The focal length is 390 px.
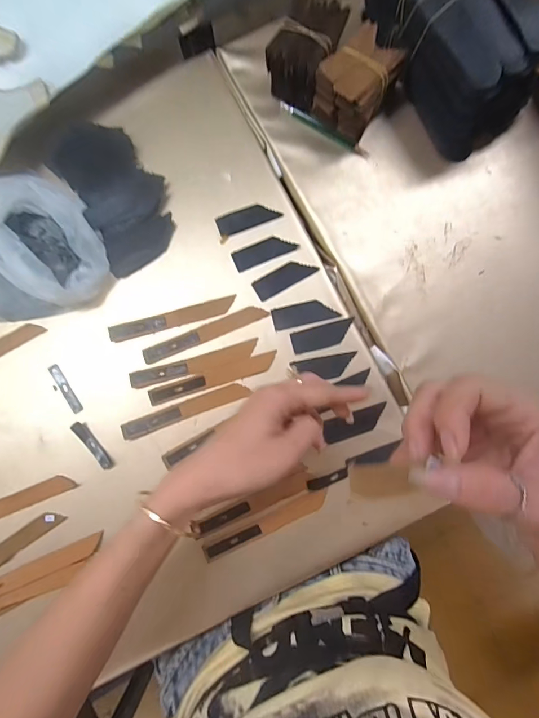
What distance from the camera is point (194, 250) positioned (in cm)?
39.6

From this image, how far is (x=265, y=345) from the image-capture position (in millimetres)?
385

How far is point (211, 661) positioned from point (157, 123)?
20.95 inches

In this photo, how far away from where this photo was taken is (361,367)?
380 millimetres

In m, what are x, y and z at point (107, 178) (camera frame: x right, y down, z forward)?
(-0.161, -0.179, 0.384)

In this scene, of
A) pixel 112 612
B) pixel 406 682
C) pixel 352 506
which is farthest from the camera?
pixel 352 506

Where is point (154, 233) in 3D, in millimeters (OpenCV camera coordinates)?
(-117, -128, 394)

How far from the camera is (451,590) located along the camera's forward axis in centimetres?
97.2

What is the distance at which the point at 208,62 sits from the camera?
0.407m

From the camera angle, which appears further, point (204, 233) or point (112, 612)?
point (204, 233)

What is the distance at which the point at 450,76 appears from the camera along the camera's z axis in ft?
1.119

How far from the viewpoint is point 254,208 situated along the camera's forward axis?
0.400 m

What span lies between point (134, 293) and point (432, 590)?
105.6cm

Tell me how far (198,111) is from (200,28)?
0.077 m

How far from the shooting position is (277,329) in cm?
38.7

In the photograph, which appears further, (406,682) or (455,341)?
(455,341)

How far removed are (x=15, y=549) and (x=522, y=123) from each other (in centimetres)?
66.0

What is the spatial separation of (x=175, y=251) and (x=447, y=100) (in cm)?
29.5

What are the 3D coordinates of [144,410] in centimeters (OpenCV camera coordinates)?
(-12.2, 5.0, 37.7)

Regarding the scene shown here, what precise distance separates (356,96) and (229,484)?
1.134 feet

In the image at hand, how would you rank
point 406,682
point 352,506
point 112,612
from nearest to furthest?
1. point 406,682
2. point 112,612
3. point 352,506

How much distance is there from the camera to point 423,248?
391 millimetres
